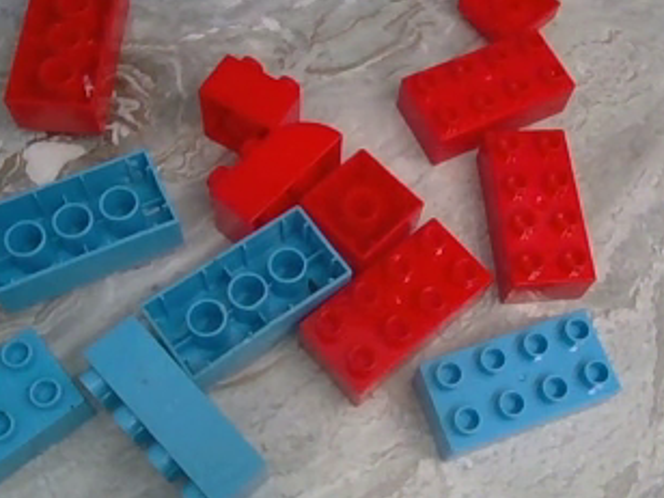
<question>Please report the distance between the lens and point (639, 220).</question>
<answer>32.7 centimetres</answer>
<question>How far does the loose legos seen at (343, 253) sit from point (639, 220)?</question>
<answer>12.3 centimetres</answer>
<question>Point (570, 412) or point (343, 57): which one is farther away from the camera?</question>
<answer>Point (343, 57)</answer>
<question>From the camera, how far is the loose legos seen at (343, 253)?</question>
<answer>29.6 centimetres</answer>
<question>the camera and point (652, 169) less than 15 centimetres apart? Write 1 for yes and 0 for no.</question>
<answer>0</answer>
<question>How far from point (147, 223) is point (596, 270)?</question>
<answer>16.7 centimetres</answer>
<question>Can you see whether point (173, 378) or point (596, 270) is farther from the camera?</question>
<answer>Point (596, 270)</answer>
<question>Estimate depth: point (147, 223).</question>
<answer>30.3 centimetres</answer>
